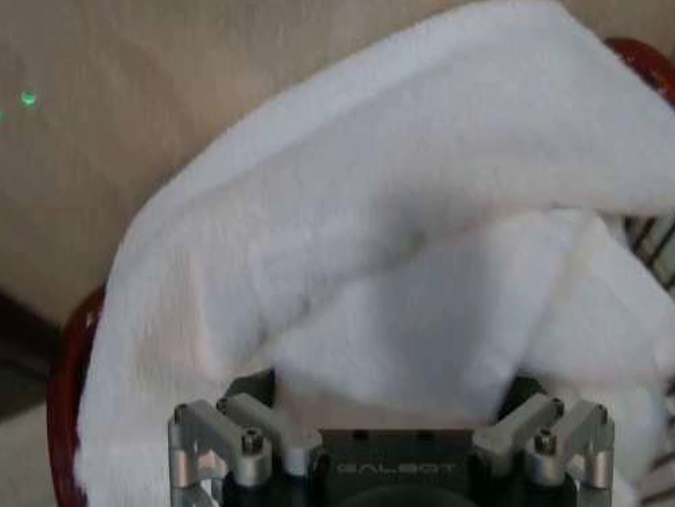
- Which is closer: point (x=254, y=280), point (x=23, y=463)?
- point (x=254, y=280)
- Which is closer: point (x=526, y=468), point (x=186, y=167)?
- point (x=526, y=468)
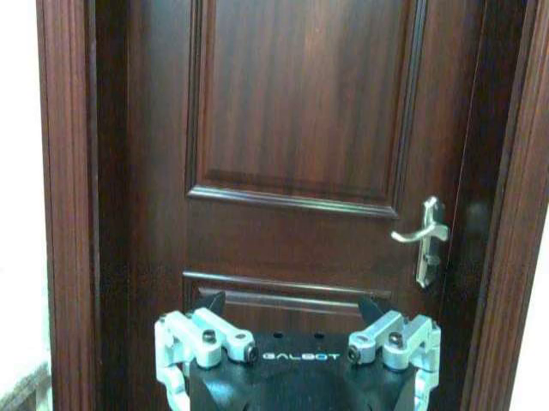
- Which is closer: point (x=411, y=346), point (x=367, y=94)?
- point (x=411, y=346)
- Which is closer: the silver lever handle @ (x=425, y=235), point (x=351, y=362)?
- point (x=351, y=362)
